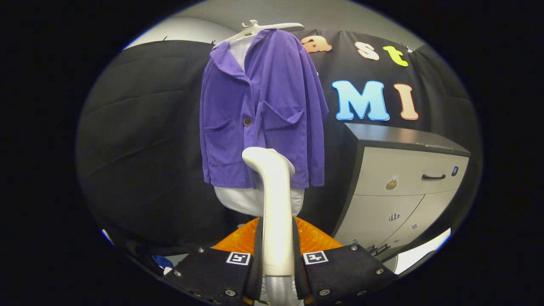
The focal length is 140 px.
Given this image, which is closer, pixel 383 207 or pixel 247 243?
pixel 247 243

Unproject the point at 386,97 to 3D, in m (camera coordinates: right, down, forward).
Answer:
(0.711, -0.454, 0.604)

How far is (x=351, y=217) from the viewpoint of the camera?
0.359m

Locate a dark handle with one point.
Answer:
[429, 177]

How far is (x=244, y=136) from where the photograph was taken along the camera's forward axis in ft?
1.120

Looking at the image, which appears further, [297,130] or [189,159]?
[189,159]

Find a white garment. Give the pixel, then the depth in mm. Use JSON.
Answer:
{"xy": [238, 199], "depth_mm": 427}

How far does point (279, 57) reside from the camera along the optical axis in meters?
0.278

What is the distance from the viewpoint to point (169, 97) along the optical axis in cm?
61.8

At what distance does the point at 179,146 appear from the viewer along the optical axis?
2.526 feet

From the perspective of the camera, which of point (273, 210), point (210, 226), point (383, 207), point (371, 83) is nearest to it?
point (273, 210)

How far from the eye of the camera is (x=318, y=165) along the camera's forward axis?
34.2 centimetres

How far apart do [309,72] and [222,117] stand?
0.951 ft

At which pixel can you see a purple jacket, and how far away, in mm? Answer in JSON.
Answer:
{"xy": [263, 110], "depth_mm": 317}

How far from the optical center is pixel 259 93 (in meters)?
0.312

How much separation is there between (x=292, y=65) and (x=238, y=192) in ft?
1.480

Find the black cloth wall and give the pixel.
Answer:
[140,127]

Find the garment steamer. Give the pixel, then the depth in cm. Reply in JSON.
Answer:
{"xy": [275, 204], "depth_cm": 12.5}

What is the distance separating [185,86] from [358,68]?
47.60 inches

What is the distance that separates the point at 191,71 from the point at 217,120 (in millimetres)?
851

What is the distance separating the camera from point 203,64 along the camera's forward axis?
0.786 metres

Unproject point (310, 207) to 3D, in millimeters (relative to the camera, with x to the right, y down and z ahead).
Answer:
(223, 369, 850)

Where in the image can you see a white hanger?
(259,29)
